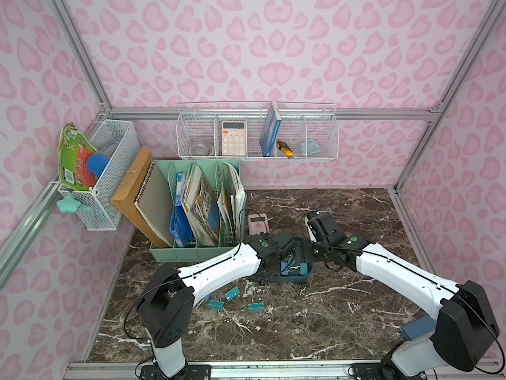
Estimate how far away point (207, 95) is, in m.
0.94
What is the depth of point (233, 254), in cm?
56.8
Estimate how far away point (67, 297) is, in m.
0.79
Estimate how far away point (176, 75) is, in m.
0.89
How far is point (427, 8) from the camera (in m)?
0.75
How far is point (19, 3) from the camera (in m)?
0.63
